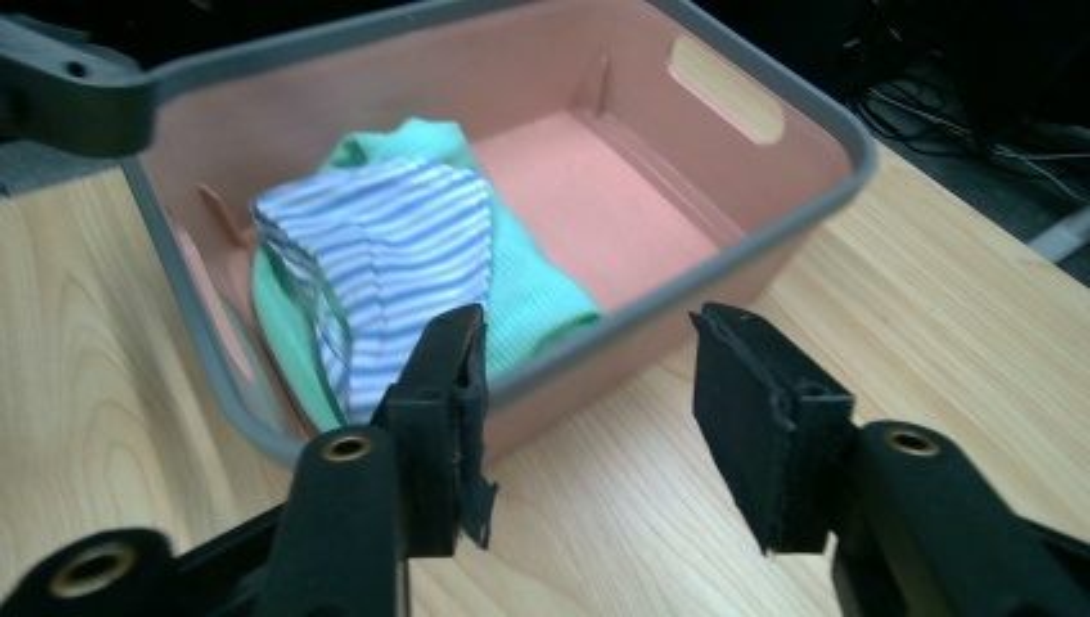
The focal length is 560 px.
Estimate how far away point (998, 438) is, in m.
0.262
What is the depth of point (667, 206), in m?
0.326
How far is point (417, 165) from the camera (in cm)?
27.5
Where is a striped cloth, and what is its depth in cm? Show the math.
Pixel: (376, 230)
Opposite edges: (306, 310), (489, 227)
Size in the image = sqrt((489 - 306)**2 + (310 - 227)**2) = 201 px
Physical size ~ 9.1 cm
Distance = focal length * physical size / size in the image = 560 * 9.1 / 201 = 25.4 cm
